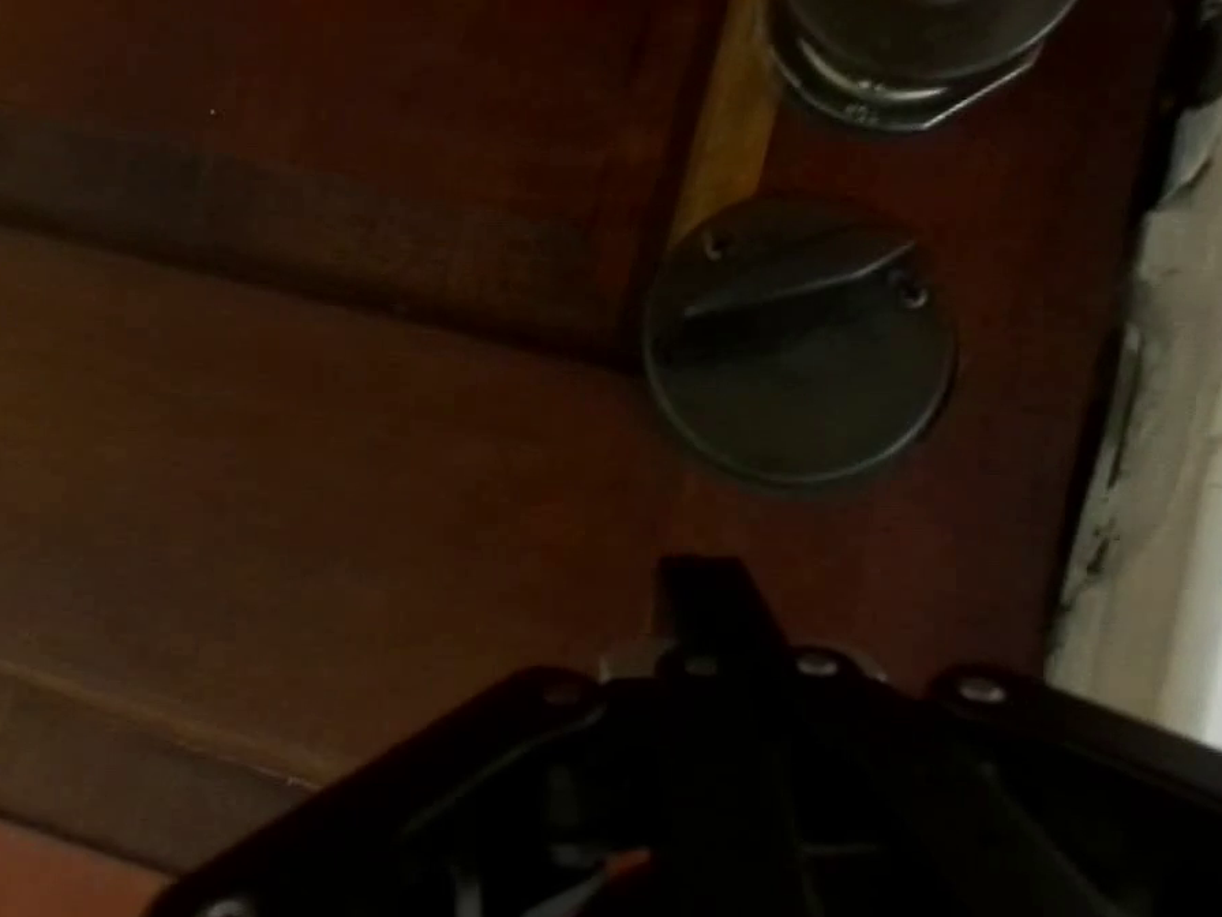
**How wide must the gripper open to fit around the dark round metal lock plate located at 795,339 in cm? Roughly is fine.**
Around 6 cm

